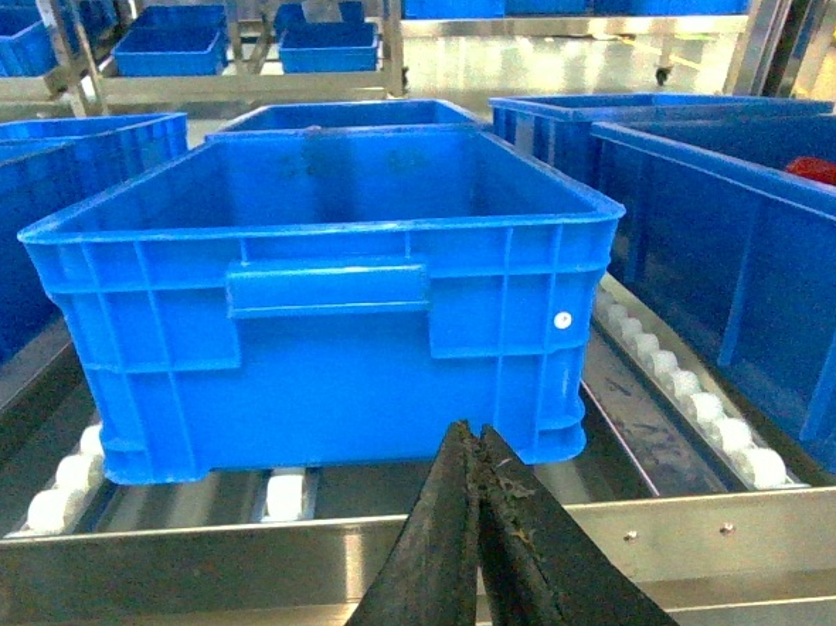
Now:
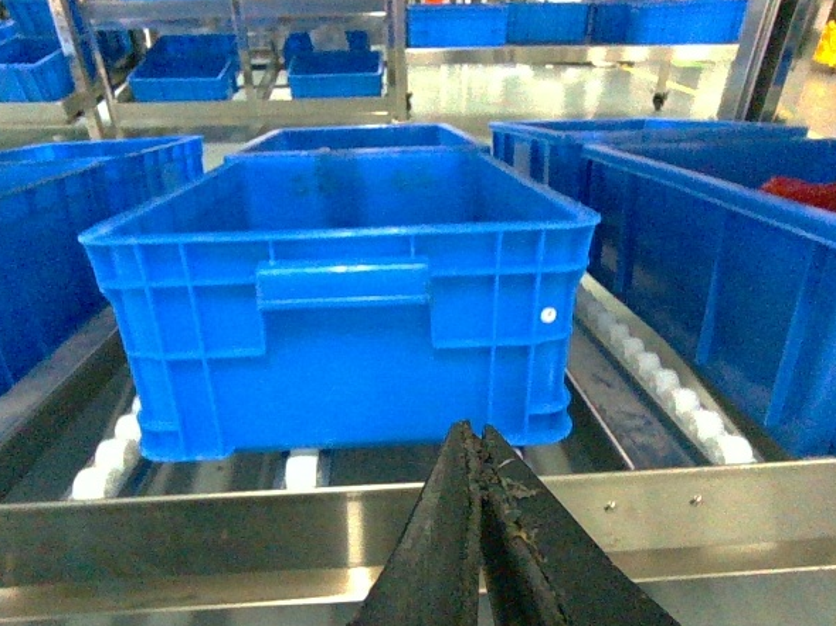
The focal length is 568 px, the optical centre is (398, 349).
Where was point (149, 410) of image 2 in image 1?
[111, 427]
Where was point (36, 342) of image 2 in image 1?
out of view
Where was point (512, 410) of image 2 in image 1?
[520, 425]
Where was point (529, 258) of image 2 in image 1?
[542, 256]
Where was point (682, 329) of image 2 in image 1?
[700, 324]
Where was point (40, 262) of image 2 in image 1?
[0, 254]
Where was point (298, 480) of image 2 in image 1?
[280, 504]
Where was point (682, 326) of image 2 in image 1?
[700, 320]
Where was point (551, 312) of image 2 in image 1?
[566, 317]
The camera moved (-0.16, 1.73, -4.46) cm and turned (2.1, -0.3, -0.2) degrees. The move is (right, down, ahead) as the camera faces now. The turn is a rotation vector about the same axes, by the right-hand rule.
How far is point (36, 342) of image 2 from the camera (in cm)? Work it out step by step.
Match in image 1: out of view, so can't triangulate
Depth by eye ≈ 54.3 cm
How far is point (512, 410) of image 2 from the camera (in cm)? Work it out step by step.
Match in image 1: (520, 425)
Lens distortion: small
Without the rotation = (520, 425) rotated by (-2.1, 0.3, 0.2) degrees = (524, 447)
Parallax in y = 447 − 410 = 37 px
Pixels from centre = 447 − 349 = 98 px
Depth = (focal length × move down − pixels from centre × move ahead) ÷ parallax = (568 × 1.73 − 98 × (-4.46)) ÷ 37 = (982.64 − (-437.08)) ÷ 37 = 1419.72 ÷ 37 = 38.4 cm
